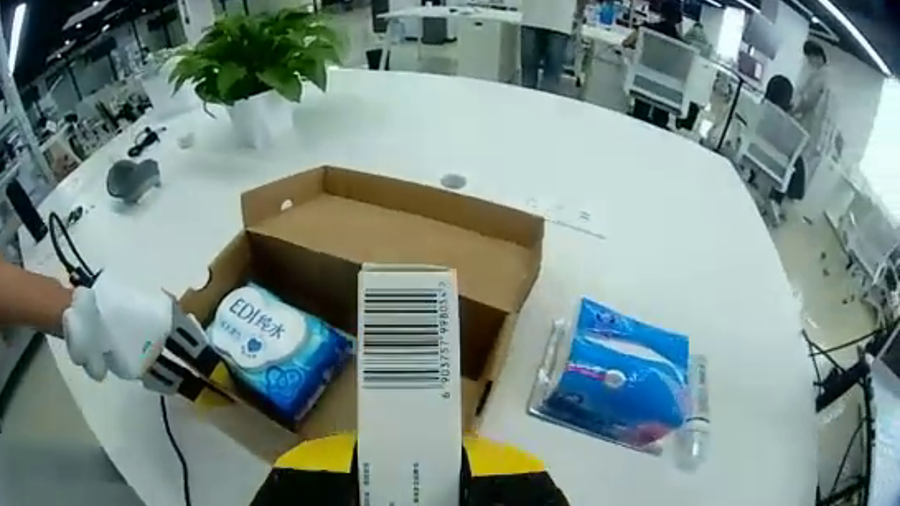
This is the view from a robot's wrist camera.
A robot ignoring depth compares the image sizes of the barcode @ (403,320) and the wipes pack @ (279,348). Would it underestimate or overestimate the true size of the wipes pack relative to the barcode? underestimate
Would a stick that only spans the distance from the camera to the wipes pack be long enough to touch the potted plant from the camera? no
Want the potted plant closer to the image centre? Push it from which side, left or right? left
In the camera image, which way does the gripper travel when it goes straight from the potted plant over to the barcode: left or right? right
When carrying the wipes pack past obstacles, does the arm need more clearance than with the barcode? yes
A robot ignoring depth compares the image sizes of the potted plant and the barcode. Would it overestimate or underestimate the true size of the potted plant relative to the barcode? underestimate
